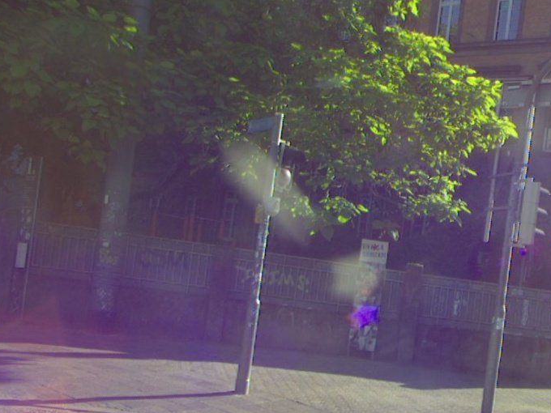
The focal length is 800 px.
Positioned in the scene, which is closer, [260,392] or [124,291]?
[260,392]

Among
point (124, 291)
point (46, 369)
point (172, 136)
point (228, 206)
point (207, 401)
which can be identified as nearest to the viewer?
point (207, 401)

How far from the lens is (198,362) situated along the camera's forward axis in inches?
499

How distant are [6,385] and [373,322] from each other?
281 inches

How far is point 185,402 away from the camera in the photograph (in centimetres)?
971

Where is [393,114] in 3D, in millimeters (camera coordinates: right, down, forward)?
(1974, -1484, 13426)

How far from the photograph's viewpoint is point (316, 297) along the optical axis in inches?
605

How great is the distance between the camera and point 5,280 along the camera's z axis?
1537cm

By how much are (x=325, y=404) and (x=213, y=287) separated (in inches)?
214

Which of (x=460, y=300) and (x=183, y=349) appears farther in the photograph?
(x=460, y=300)

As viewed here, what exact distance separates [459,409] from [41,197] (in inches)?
411

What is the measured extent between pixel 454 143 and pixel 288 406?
18.5 feet

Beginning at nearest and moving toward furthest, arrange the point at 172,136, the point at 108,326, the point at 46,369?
the point at 46,369 → the point at 108,326 → the point at 172,136

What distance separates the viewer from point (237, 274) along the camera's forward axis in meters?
15.5

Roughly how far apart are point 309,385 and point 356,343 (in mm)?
3468

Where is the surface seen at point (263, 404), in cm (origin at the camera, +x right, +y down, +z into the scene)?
(-14, 236, 1001)

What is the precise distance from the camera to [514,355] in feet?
49.5

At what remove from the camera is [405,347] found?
15092 mm

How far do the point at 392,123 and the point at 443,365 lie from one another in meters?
4.58

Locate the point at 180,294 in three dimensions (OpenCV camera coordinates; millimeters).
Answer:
(-1699, 1580, 15435)

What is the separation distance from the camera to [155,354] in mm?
13254

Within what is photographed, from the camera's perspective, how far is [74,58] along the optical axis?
14.8 m

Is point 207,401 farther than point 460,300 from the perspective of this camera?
No
